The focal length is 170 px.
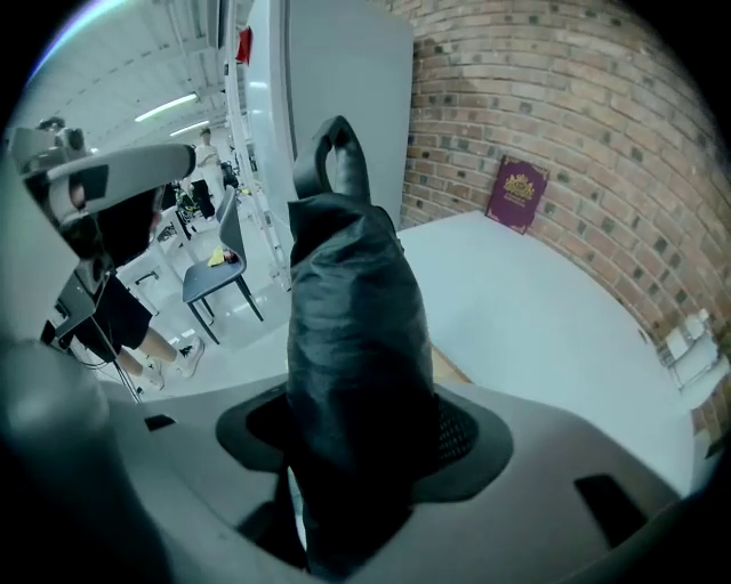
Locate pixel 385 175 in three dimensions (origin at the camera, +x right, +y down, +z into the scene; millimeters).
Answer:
(98, -495, 660)

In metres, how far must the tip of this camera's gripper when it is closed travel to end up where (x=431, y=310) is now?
0.172

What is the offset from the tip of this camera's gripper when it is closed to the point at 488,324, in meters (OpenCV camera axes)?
(0.194, -0.002, 0.116)

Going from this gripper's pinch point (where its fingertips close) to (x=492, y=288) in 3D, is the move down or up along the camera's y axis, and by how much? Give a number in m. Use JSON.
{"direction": "up", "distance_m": 0.057}

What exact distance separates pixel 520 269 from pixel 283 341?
1.151 metres

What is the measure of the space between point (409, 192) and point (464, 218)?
16.42 inches

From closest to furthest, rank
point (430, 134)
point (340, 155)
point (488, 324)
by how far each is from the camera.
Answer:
point (340, 155)
point (488, 324)
point (430, 134)

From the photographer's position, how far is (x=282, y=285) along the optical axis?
1.287 meters

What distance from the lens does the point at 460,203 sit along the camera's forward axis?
2.054 feet

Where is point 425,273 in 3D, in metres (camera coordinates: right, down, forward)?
(0.112, -0.031, 0.299)

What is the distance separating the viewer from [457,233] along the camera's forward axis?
419mm

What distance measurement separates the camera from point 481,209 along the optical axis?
0.566 m

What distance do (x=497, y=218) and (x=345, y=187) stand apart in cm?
64.7

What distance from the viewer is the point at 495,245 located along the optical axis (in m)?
0.385

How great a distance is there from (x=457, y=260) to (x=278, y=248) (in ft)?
3.705

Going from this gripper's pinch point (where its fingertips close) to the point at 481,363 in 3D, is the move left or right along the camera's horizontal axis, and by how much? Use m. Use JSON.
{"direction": "right", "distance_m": 0.156}

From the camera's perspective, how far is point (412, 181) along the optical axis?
29.85 inches

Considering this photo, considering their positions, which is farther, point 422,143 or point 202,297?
point 202,297

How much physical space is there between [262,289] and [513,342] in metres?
1.529

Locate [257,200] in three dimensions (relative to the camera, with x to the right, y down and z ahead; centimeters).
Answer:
(-60.3, -51.9, 84.1)

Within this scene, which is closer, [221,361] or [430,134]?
[430,134]

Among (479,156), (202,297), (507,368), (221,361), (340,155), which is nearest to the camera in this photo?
(340,155)

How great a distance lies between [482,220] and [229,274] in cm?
117.8

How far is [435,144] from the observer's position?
0.570m

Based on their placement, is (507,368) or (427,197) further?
(427,197)

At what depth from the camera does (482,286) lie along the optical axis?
278mm

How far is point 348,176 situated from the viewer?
0.113 meters
